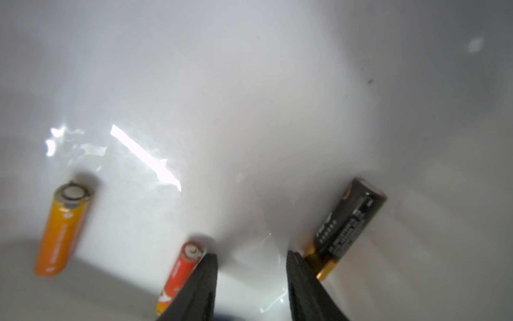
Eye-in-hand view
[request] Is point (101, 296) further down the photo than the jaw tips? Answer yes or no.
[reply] yes
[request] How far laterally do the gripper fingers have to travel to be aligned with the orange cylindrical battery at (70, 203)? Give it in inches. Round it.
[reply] 3in to the left
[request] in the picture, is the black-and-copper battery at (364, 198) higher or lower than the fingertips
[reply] higher
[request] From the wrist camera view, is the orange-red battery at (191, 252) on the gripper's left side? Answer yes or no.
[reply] yes
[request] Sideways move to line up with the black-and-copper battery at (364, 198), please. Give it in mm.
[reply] 46mm to the right
